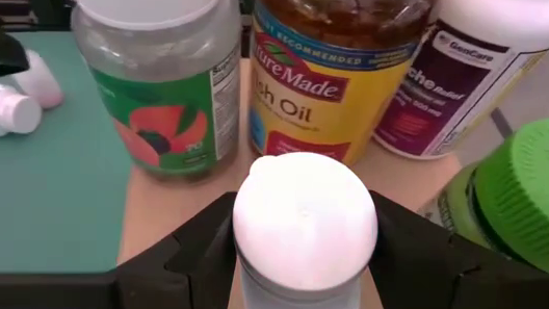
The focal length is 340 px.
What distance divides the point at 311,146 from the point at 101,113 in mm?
307

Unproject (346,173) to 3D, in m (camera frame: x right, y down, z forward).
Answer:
(0.020, 0.005, 0.096)

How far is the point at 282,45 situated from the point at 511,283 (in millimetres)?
98

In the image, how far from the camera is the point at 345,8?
10.9 cm

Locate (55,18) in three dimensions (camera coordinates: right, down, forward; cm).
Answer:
(-28.7, -17.8, 42.4)

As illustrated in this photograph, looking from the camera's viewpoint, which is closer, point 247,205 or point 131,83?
point 247,205

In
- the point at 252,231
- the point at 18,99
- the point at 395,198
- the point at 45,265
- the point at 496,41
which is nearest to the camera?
the point at 252,231

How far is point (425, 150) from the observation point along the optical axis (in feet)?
0.63

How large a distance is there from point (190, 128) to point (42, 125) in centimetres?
31.2

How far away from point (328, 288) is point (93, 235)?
290 mm

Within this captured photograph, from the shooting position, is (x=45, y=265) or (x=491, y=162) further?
(x=45, y=265)

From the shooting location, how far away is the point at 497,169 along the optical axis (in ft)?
0.32

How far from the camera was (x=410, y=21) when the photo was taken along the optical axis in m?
0.11

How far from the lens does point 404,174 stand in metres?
0.20

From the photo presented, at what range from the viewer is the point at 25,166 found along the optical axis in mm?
331

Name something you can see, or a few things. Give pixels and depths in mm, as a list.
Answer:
- yellow label [341, 51]: 115 mm
- small white-capped bottle [305, 223]: 87 mm
- green label [167, 119]: 132 mm
- purple label [476, 51]: 137 mm
- shelf board [175, 207]: 174 mm

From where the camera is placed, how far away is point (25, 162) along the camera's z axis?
0.33m

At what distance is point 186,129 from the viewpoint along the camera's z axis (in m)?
0.14
